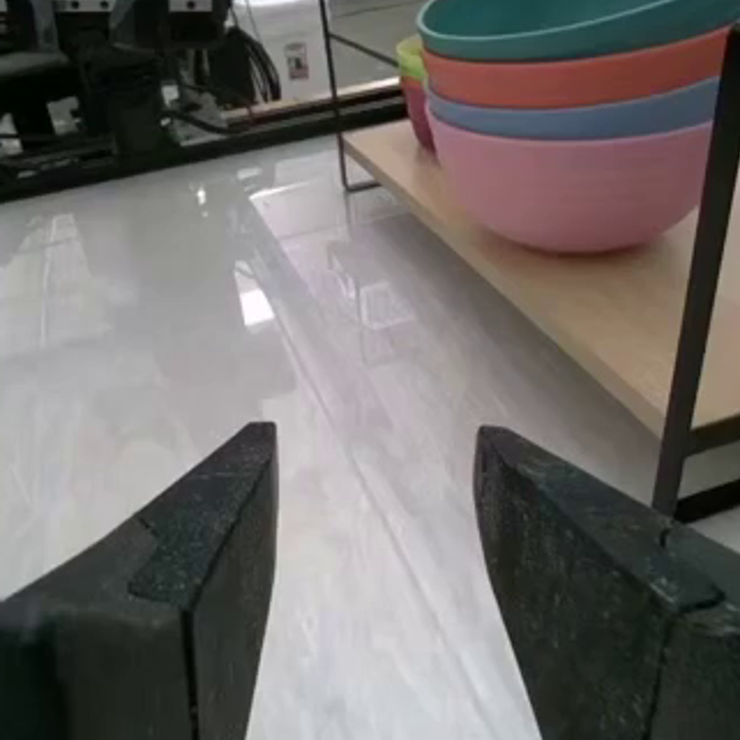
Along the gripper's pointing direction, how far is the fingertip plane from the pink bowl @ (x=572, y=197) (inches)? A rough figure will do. Approx. 10 inches.
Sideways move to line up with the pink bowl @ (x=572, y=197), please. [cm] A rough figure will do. Something like 11 centimeters to the right.
